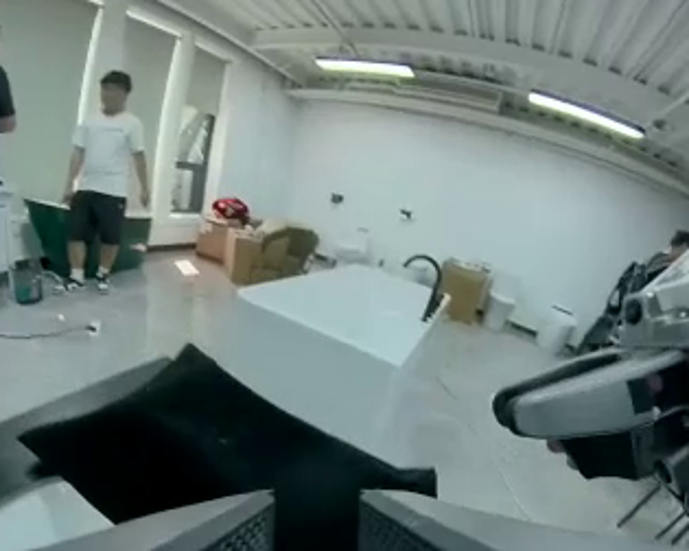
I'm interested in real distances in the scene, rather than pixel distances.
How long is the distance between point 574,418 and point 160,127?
4.568 meters

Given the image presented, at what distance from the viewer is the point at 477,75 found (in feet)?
12.703

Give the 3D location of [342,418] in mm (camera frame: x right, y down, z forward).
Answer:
(-3, 545, 1180)

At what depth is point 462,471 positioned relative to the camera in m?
1.448

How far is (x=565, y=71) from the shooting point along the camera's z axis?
2.786 metres

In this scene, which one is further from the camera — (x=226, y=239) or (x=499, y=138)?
(x=499, y=138)

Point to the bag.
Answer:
(191,427)

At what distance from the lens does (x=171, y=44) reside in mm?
3319

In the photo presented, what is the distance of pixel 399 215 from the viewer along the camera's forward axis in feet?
17.010

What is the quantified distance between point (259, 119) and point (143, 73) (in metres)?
1.983

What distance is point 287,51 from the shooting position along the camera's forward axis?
4.387 meters

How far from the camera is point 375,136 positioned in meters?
5.172

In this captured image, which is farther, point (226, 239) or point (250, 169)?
point (250, 169)

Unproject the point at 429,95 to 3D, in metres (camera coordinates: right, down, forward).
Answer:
(1.160, -2.467, 4.315)

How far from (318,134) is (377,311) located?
4.681m

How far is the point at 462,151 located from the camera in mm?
4740

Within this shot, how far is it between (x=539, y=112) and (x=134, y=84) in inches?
202.82

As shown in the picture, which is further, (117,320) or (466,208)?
(466,208)
